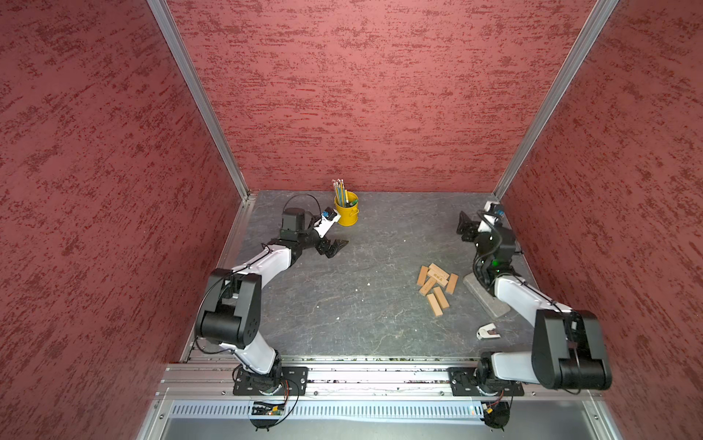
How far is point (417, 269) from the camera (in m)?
0.99
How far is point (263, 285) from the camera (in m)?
0.51
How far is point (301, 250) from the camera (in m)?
0.74
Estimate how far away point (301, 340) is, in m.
0.83
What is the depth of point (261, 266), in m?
0.55
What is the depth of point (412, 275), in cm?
97.4
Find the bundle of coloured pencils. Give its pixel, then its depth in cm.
(342, 197), 105.3 cm
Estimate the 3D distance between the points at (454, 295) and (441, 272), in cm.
9.0
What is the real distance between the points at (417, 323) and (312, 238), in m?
0.44
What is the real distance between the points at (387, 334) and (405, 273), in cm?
23.0
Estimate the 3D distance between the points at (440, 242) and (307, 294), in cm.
55.6
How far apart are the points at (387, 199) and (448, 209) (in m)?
0.28
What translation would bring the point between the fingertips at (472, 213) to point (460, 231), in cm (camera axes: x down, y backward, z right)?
5.6, 5.1, -5.7
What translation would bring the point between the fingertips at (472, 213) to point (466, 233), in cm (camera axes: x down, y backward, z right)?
6.2, 7.5, -4.9
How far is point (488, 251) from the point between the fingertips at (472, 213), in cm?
20.3
